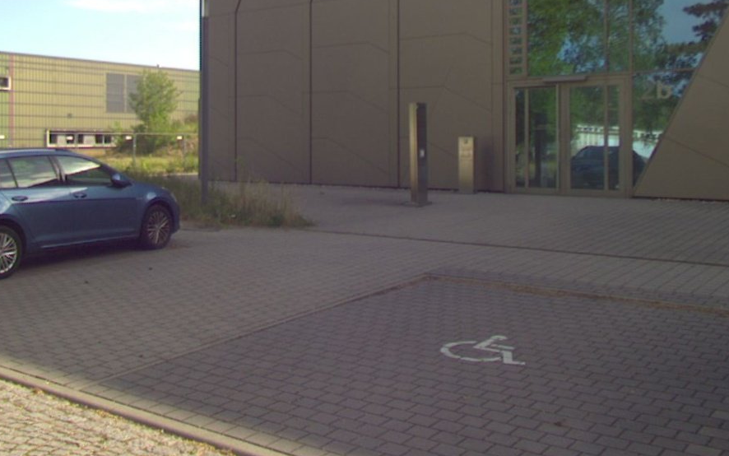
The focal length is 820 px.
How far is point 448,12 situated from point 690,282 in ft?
39.9

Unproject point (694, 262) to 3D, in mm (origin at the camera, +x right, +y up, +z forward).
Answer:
(3776, -353, 10320)

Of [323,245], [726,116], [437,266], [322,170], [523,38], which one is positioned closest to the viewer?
[437,266]

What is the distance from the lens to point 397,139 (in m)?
20.9

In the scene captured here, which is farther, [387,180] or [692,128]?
[387,180]

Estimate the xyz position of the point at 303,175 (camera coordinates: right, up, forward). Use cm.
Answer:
(-169, 139, 2257)

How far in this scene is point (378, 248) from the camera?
37.0ft

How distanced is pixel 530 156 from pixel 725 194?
392cm

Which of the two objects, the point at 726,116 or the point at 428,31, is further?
the point at 428,31

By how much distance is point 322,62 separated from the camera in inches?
862

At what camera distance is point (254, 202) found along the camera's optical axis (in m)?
14.5

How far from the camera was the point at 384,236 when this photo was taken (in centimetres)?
1274

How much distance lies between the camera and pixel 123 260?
34.2 feet

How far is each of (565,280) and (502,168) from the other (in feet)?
34.9

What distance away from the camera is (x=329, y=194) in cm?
2001

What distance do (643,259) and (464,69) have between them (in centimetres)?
1006

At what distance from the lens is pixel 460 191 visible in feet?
66.0

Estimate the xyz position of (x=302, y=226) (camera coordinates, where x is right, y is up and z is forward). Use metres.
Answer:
(-1.04, 0.02, 13.73)

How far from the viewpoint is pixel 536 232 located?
13.0 metres

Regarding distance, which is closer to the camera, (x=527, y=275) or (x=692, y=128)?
(x=527, y=275)

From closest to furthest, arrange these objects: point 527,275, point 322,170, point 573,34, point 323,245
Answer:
point 527,275, point 323,245, point 322,170, point 573,34

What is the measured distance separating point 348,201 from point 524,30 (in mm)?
5537

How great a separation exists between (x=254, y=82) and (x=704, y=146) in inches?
461
